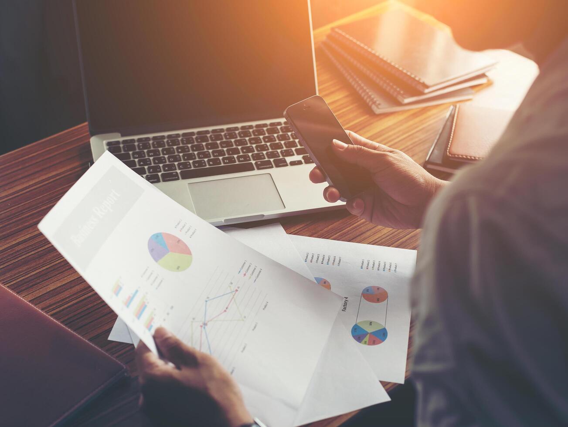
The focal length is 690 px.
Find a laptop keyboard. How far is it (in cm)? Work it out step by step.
Location: (211, 152)
Endpoints: (110, 152), (305, 149)
Apparent size = √((305 − 110)² + (152 − 149)²) = 195 px
True size ≈ 24.7 cm
Distance from the camera = focal length × true size ÷ apparent size = 690 × 24.7 ÷ 195 = 87.4 cm
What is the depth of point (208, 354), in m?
0.634
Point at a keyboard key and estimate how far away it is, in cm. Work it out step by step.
Location: (217, 170)
Endpoints: (181, 175), (254, 166)
Apparent size = √((254 − 181)² + (175 − 166)²) = 74 px
True size ≈ 9.0 cm
Distance from the camera = focal length × true size ÷ apparent size = 690 × 9.0 ÷ 74 = 83.9 cm
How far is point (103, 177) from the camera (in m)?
0.678
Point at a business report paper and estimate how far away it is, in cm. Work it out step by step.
Location: (367, 296)
Endpoints: (336, 241), (403, 381)
Apparent size = √((403 − 336)² + (381 − 241)²) = 155 px
True size ≈ 16.6 cm
Distance from the camera = focal length × true size ÷ apparent size = 690 × 16.6 ÷ 155 = 73.9 cm
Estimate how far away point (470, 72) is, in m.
1.011
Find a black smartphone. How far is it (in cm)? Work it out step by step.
Location: (321, 142)
Endpoints: (300, 101), (358, 194)
Apparent size = √((358 − 300)² + (194 − 101)²) = 110 px
True size ≈ 12.8 cm
Distance from the camera = focal length × true size ÷ apparent size = 690 × 12.8 ÷ 110 = 80.3 cm
